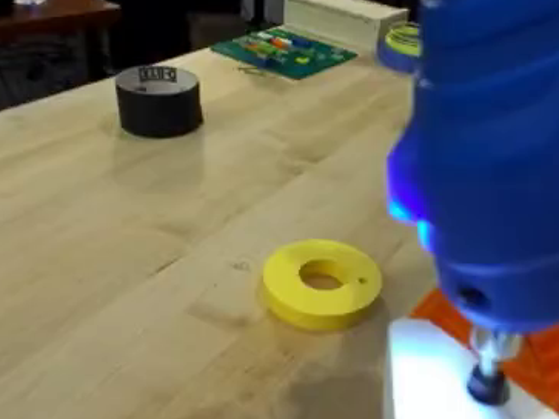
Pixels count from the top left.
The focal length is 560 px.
The black tape roll near column 160, row 99 — how wide is it in reality?
Options: 18.0 cm | 39.2 cm | 3.8 cm | 8.2 cm
Answer: 8.2 cm
Looking at this photo, what's the depth of the black tape roll near column 160, row 99?
Options: 57.0 cm | 27.2 cm
Answer: 57.0 cm
Need depth of the green circuit board near column 279, row 50 from the camera.
Options: 40.0 cm | 86.2 cm | 18.6 cm | 185.6 cm
Answer: 86.2 cm
